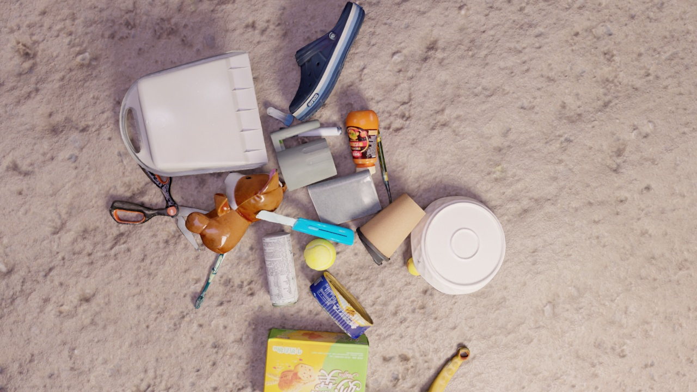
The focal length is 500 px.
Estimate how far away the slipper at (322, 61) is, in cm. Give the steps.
Edge pixels: (350, 1), (298, 120)
Real size across the line of sight ≈ 25.2 cm
Apparent size = √((350 − 298)² + (120 − 1)²) = 130 px
Depth = focal length × real size / apparent size = 500 × 25.2 / 130 = 96.9 cm
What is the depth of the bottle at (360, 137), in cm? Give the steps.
Edge pixels: (361, 110), (361, 171)
Real size across the line of sight ≈ 12.3 cm
Apparent size = 171 − 110 = 61 px
Depth = focal length × real size / apparent size = 500 × 12.3 / 61 = 100.8 cm
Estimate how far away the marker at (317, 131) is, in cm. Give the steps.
Edge pixels: (299, 134), (342, 132)
Real size across the line of sight ≈ 8.9 cm
Apparent size = √((342 − 299)² + (134 − 132)²) = 43 px
Depth = focal length × real size / apparent size = 500 × 8.9 / 43 = 103.5 cm
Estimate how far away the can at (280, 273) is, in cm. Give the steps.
Edge pixels: (275, 232), (285, 305)
Real size across the line of sight ≈ 15.1 cm
Apparent size = √((285 − 275)² + (305 − 232)²) = 74 px
Depth = focal length × real size / apparent size = 500 × 15.1 / 74 = 102.0 cm
